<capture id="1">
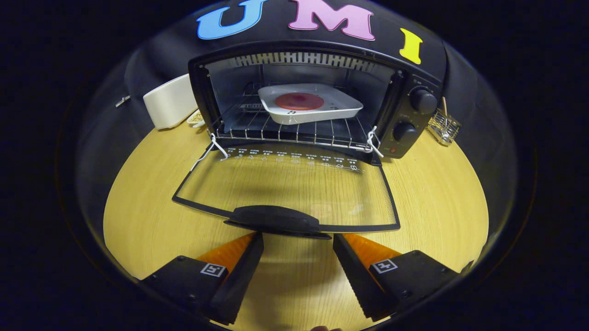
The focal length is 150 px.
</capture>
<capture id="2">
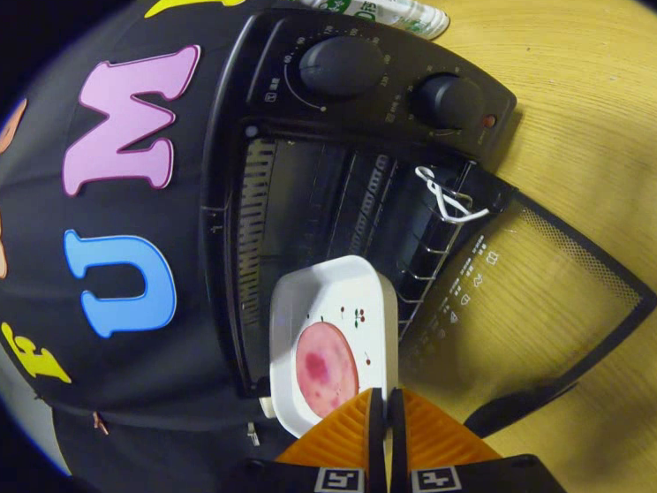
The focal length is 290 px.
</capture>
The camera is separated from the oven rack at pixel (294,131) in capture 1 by 22.1 cm.
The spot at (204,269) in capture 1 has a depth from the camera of 5.7 cm.
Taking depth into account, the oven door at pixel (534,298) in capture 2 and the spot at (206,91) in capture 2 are 65.6 cm apart.
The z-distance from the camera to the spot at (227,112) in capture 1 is 22.4 cm.
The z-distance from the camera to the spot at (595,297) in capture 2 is 11.6 cm.
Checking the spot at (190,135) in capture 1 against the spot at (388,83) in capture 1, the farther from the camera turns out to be the spot at (190,135) in capture 1.
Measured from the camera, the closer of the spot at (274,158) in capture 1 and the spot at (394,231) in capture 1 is the spot at (394,231) in capture 1.
